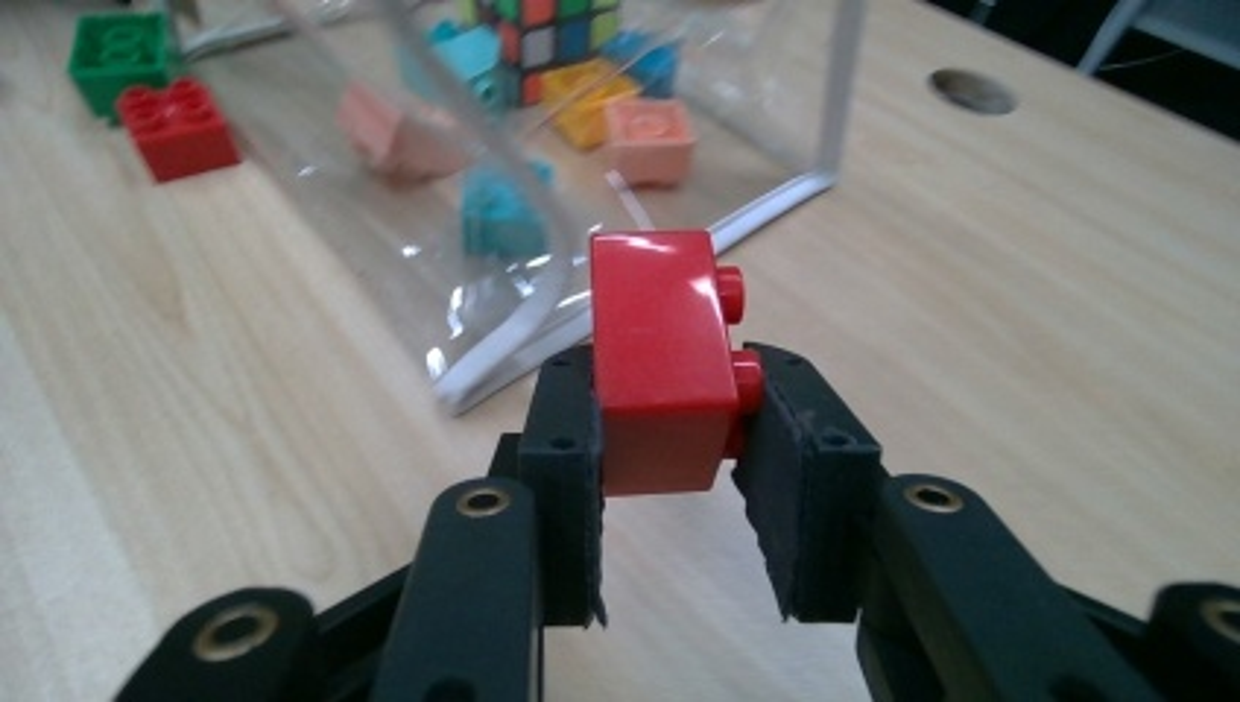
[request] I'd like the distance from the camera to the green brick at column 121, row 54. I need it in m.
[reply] 0.26 m
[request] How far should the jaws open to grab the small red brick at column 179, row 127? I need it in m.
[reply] 0.03 m
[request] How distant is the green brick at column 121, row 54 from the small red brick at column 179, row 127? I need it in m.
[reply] 0.06 m
